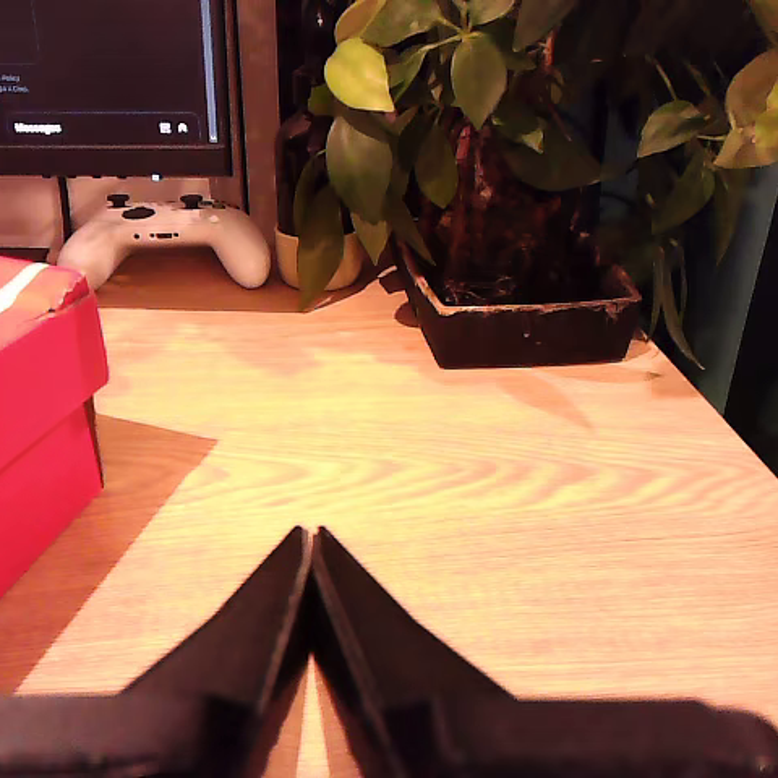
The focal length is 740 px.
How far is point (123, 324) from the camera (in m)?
0.514
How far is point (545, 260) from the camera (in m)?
0.496
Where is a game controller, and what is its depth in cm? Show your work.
Position in the image: (128, 227)
Edge pixels: (67, 242), (263, 240)
Apparent size = √((263 − 67)² + (242 − 240)²) = 196 px
True size ≈ 14.8 cm
Distance from the camera = focal length × true size ÷ apparent size = 740 × 14.8 ÷ 196 = 55.9 cm
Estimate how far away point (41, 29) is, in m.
0.403
